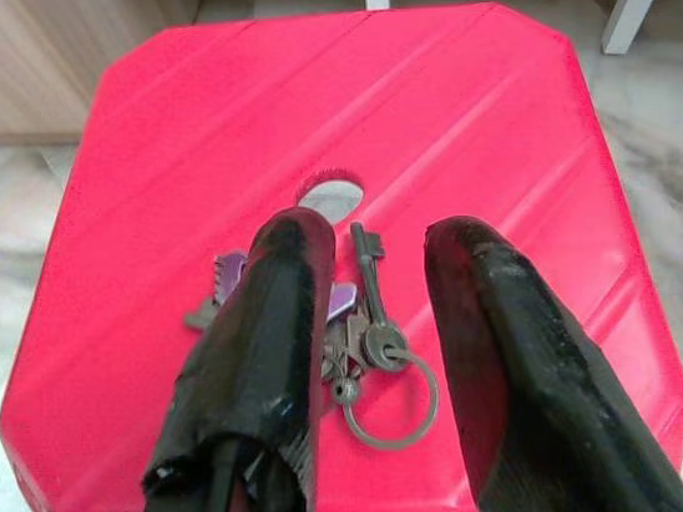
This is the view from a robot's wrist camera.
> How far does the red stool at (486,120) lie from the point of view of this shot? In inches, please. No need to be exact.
9 in or so.
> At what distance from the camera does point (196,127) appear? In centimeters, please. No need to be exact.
Its depth is about 26 cm.
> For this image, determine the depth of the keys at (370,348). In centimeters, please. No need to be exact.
The keys at (370,348) sits about 19 cm away.
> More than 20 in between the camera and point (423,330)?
no
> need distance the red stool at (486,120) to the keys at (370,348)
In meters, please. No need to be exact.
Roughly 0.13 m in a straight line.
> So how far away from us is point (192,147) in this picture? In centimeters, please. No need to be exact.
25 cm, roughly.
